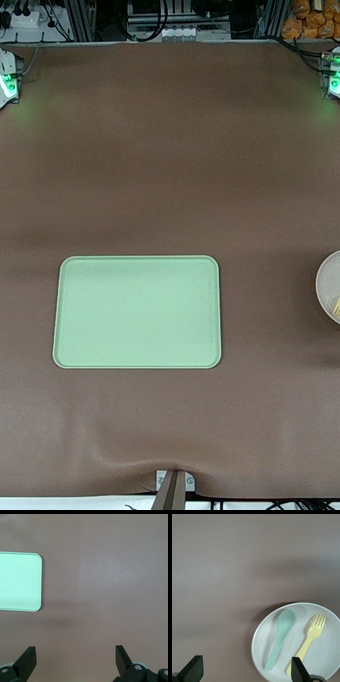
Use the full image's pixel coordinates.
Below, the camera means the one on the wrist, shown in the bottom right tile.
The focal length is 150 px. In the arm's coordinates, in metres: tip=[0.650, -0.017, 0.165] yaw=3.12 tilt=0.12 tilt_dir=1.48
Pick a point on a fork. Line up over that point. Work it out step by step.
Fork: at (308, 643)
Spot straight below the gripper: (252, 621)
Offset right in the picture ≈ 0.121 m
Offset up in the picture ≈ -0.050 m
Picture right, in the arm's axes = (cos(yaw), sin(yaw)) = (cos(3.12), sin(3.12)) = (-1.000, 0.022)
Picture up, in the arm's axes = (-sin(yaw), cos(yaw)) = (-0.022, -1.000)
Move = offset right × picture right + offset up × picture up = 0.121 × (-1.000, 0.022) + (-0.050) × (-0.022, -1.000) = (-0.120, 0.053) m
Target = tip + move = (0.650, -0.017) + (-0.120, 0.053) = (0.530, 0.036) m
Distance to move = √((-0.120)² + 0.053²) = 0.131 m
Already lined up (within 0.02 m)? 0.131 ≥ 0.02, so no
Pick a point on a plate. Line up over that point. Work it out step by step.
Plate: at (333, 642)
Spot straight below the gripper: (252, 621)
Offset right in the picture ≈ 0.179 m
Offset up in the picture ≈ -0.050 m
Picture right, in the arm's axes = (cos(yaw), sin(yaw)) = (cos(3.12), sin(3.12)) = (-1.000, 0.022)
Picture up, in the arm's axes = (-sin(yaw), cos(yaw)) = (-0.022, -1.000)
Move = offset right × picture right + offset up × picture up = 0.179 × (-1.000, 0.022) + (-0.050) × (-0.022, -1.000) = (-0.178, 0.054) m
Target = tip + move = (0.650, -0.017) + (-0.178, 0.054) = (0.472, 0.037) m
Distance to move = √((-0.178)² + 0.054²) = 0.186 m
Already lined up (within 0.02 m)? 0.186 ≥ 0.02, so no
